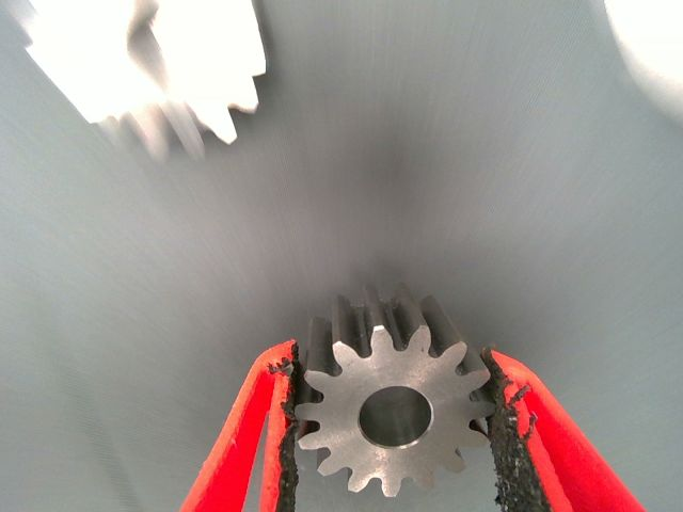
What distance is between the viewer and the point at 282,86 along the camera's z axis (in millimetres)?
125

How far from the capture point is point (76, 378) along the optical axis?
0.15 m

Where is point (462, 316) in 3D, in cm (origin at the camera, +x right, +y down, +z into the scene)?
(4.2, 2.0, 15.4)

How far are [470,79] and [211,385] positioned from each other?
13.8 cm

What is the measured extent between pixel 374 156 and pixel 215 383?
3.94 inches

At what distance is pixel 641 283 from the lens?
0.16 m

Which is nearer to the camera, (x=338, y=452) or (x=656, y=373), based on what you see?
(x=338, y=452)

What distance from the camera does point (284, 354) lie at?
3.30 inches

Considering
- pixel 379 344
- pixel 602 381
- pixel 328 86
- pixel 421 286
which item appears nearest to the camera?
pixel 379 344

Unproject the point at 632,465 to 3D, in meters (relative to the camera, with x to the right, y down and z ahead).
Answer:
(0.128, 0.092, 0.186)

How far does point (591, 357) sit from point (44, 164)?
205 mm

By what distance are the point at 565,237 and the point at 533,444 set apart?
0.324 ft

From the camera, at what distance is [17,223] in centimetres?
13.1

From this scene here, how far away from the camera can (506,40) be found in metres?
0.13

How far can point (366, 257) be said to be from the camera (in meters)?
0.14

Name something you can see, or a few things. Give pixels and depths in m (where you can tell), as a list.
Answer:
- larger gear [160,64]
- smaller gear [394,418]: 0.089 m

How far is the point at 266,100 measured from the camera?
4.94 inches

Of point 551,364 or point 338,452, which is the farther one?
point 551,364
